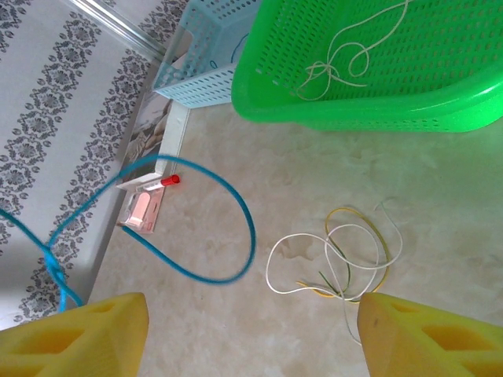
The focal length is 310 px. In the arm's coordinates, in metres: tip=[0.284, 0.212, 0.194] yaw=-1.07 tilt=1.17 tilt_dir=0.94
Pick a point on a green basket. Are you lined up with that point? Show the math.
Green basket: at (434, 76)
Going straight down, the gripper lands at: (442, 342)
Offset right in the image ~ 0.058 m (measured in the arm's xy plane; from this camera angle, the point appears left of the landing spot)
Offset up in the image ~ 0.209 m
Image right, in the arm's axes = (cos(yaw), sin(yaw)) = (cos(-1.07), sin(-1.07)) = (0.480, -0.877)
Image up, in the arm's axes = (-sin(yaw), cos(yaw)) = (0.877, 0.480)
Move = offset right * image right + offset up * image up = 0.058 * (0.480, -0.877) + 0.209 * (0.877, 0.480) = (0.211, 0.049) m
Goal = tip + move = (0.284, 0.212) + (0.211, 0.049) = (0.495, 0.261) m
Length of the move = sqrt(0.211**2 + 0.049**2) = 0.217 m
Lined up (within 0.02 m)? 0.217 >= 0.02, so no
